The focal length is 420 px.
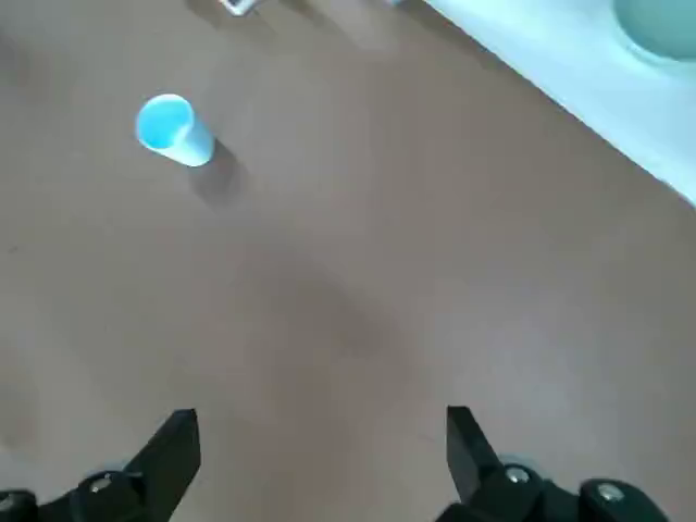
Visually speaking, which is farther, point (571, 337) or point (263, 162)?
point (263, 162)

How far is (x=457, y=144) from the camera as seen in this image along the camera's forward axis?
0.549m

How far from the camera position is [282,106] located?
60.4 centimetres

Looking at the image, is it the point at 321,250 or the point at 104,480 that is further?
the point at 321,250

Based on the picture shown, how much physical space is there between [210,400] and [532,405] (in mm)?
397

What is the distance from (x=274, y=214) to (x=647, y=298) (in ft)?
1.533

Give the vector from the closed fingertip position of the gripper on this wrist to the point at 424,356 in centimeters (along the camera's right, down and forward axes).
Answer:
(10.0, 5.9, 35.5)

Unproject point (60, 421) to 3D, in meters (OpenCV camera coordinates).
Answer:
(-0.401, 0.220, 0.580)

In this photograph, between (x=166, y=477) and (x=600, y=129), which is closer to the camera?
(x=166, y=477)

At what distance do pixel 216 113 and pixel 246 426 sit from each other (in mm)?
444

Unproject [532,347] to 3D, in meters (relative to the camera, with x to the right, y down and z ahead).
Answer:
(0.214, 0.099, 0.491)

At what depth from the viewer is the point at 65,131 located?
0.667 m

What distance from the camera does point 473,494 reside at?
9.8cm

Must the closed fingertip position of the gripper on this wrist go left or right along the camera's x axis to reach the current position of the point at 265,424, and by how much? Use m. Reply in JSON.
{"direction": "left", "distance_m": 0.097}

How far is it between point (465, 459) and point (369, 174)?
18.99 inches

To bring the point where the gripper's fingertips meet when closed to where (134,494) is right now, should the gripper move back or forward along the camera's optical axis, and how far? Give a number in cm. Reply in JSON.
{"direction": "back", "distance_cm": 5.8}

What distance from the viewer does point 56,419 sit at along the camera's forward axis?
0.582 meters

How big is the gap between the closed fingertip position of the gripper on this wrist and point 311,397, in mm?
390

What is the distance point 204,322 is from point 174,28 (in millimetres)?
470

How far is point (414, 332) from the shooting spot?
1.698 ft

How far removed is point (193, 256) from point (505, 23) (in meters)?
0.539

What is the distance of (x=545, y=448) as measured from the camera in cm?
47.0

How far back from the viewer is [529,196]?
1.710 ft

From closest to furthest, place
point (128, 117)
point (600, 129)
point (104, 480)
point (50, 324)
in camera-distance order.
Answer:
point (104, 480) → point (600, 129) → point (50, 324) → point (128, 117)

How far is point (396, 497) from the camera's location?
489mm

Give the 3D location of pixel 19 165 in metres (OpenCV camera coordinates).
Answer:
(-0.531, -0.156, 0.671)

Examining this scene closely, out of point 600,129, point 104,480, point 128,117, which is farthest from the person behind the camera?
point 128,117
